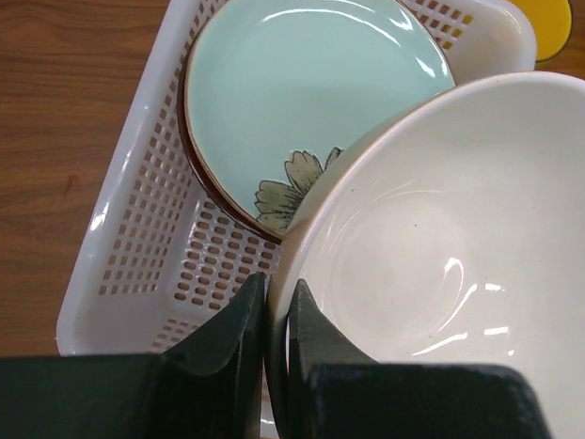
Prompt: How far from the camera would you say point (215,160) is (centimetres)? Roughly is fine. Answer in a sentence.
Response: The distance from the camera to point (215,160) is 24 centimetres.

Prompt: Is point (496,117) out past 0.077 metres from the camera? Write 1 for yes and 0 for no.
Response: 1

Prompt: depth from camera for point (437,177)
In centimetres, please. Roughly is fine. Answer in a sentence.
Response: Looking through the camera, point (437,177) is about 18 centimetres away.

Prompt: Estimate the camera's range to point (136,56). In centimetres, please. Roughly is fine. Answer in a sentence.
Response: Point (136,56) sits 34 centimetres from the camera.

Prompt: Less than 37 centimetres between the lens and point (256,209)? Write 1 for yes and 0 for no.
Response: 1

